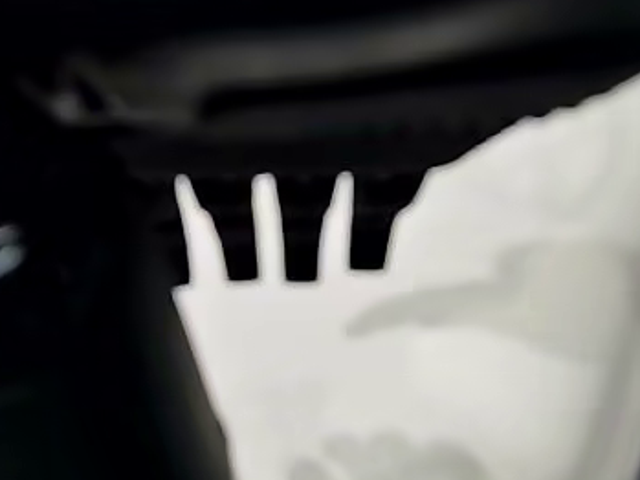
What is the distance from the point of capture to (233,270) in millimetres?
146

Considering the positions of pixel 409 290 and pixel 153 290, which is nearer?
pixel 153 290

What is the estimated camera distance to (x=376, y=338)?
26.1 centimetres

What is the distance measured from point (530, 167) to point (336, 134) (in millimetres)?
229

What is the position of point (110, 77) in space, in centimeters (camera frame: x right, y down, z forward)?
(-2.1, -1.6, 5.6)

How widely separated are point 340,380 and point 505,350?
0.249 feet

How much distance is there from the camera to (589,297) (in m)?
0.262

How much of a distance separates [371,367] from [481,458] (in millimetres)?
61

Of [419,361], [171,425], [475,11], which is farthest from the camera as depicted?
[419,361]

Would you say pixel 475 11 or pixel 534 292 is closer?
pixel 475 11

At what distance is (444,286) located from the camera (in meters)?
0.260

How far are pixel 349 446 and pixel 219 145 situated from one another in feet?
0.661

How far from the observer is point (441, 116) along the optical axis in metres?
0.067

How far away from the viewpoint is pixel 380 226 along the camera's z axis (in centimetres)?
14.6

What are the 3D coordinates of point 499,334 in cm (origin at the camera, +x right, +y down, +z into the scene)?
(8.0, 4.2, 24.7)

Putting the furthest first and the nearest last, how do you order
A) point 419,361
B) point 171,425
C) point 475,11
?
point 419,361 > point 171,425 > point 475,11

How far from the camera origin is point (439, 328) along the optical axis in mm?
252

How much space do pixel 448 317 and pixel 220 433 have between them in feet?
0.590

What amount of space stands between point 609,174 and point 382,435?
16.6 cm

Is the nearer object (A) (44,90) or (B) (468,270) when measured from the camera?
(A) (44,90)

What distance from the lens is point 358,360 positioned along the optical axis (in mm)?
260

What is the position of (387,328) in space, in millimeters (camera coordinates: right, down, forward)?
(32, 42, 261)

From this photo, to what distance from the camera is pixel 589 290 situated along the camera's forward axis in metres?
0.262
